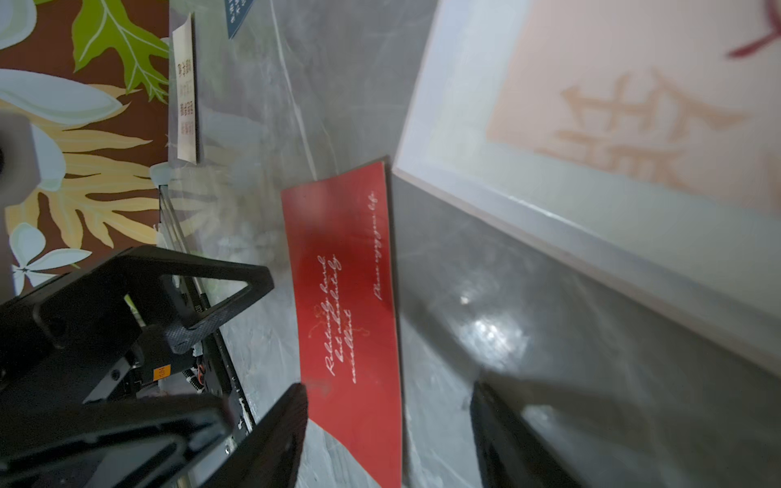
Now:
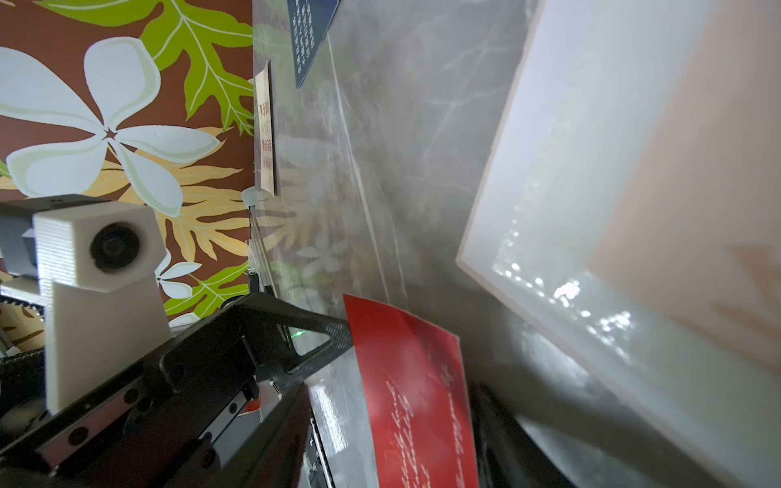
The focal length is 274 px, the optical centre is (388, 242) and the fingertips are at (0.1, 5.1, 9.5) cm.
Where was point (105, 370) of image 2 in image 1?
out of view
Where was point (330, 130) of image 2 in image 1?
[268, 78]
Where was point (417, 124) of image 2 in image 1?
[358, 58]
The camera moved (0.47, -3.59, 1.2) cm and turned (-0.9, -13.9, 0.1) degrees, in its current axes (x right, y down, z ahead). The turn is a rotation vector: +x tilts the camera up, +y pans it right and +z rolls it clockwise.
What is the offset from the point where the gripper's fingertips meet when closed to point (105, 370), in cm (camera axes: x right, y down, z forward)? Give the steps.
Match in image 1: out of view, so can't triangulate
Estimated depth ≈ 13.0 cm
Right of the camera ≈ -13.5 cm
Down from the camera ≈ 5.7 cm
Offset = (right, down, depth) − fingertips = (-13.5, 5.7, 13.0) − (0.1, 5.1, 9.5) = (-13.6, 0.6, 3.5) cm
Between the fingers? no
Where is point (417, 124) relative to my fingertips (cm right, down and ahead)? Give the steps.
Match in image 1: (358, 58)
Lens distortion: small
Corrected for the turn = (358, 58) rotated by (0.9, 13.9, -0.1) degrees = (425, 51)
Parallax in y = 51 − 124 = -73 px
Pixels from centre = 51 − 242 = -191 px
Depth = (focal length × move down − pixels from centre × move ahead) ÷ parallax = (274 × (-3.59) − (-191) × 1.2) ÷ (-73) = (-983.66 − (-229.2)) ÷ (-73) = -754.46 ÷ (-73) = 10.3 cm
Right of the camera ≈ 1.1 cm
Down from the camera ≈ -4.1 cm
Offset = (right, down, depth) − fingertips = (1.1, -4.1, 10.3) − (0.1, 5.1, 9.5) = (1.0, -9.2, 0.8) cm
Between the fingers? no
